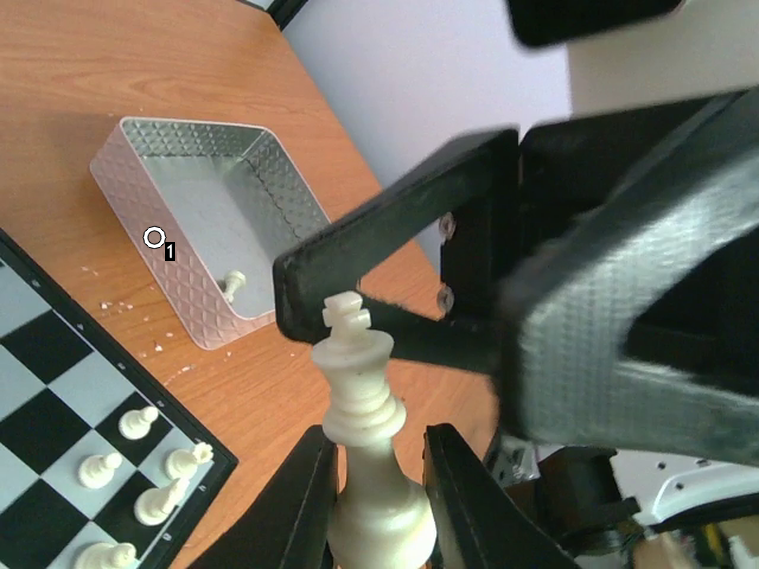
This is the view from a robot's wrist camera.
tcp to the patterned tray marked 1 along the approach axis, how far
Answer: 23 cm.
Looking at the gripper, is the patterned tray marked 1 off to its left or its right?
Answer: Left.
